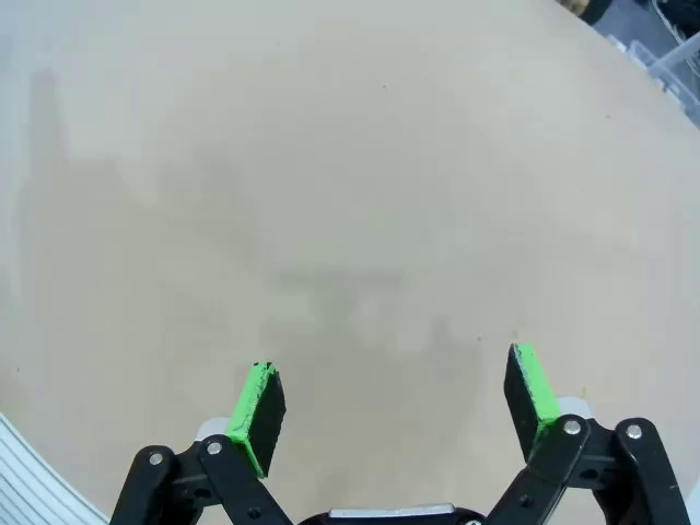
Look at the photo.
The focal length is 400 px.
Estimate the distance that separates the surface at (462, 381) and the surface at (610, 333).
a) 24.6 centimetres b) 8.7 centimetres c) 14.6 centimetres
c
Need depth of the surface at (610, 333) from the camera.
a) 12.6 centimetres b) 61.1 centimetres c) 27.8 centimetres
c
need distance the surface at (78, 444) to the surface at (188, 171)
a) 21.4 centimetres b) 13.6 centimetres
a
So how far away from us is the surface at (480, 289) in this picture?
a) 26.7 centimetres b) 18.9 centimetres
a
